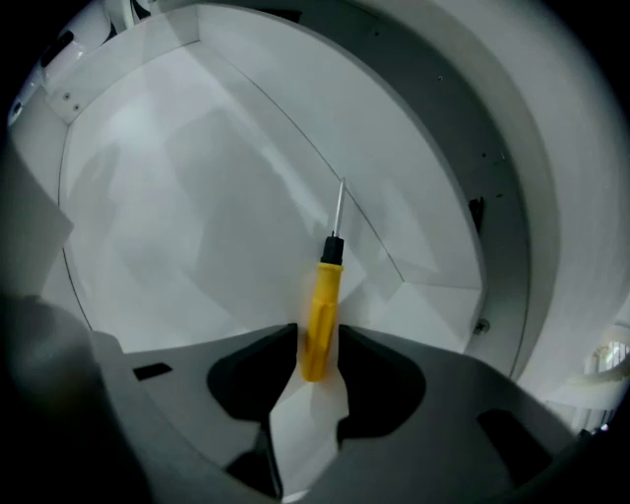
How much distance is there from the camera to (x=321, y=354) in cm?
10.1

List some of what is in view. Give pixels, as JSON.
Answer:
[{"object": "screwdriver", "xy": [322, 294]}]
